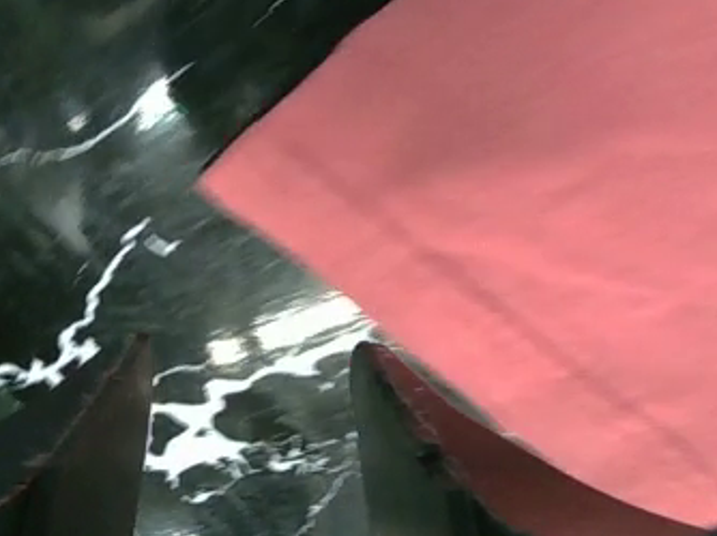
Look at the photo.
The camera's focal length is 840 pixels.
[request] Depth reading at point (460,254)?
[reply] 7.6 inches
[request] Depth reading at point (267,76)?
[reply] 6.6 inches
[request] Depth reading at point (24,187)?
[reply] 7.1 inches
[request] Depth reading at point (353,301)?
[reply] 7.9 inches
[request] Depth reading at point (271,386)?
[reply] 8.5 inches
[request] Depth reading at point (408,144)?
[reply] 7.0 inches
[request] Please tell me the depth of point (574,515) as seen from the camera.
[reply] 3.1 inches
